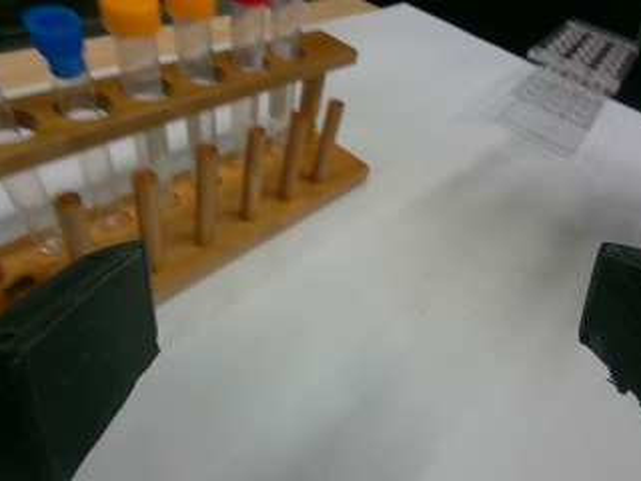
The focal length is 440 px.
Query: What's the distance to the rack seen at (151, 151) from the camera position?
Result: Maybe 212 mm.
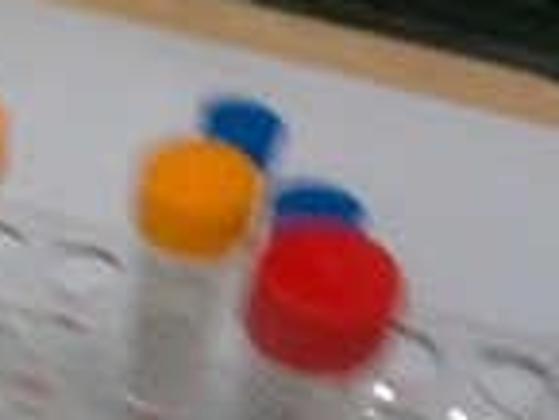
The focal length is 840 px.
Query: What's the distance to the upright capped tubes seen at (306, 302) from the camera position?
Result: Maybe 111 mm.
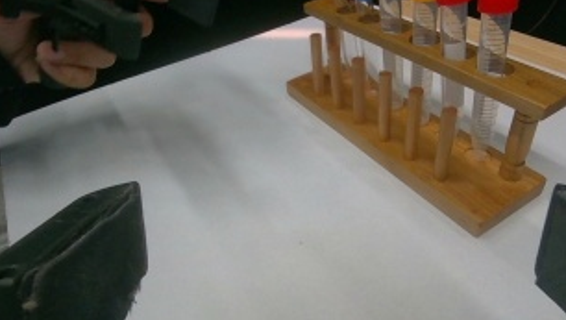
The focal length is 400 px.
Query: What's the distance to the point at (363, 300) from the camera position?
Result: Maybe 230 mm.
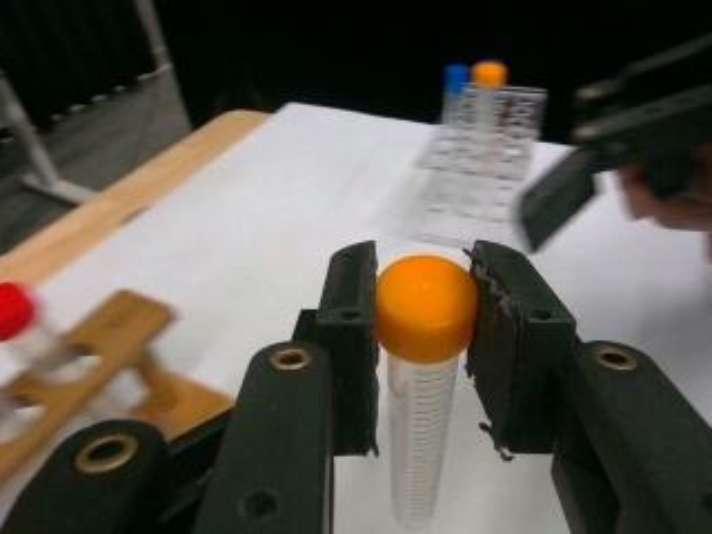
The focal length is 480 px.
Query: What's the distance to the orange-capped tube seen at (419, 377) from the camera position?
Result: Maybe 100 mm.
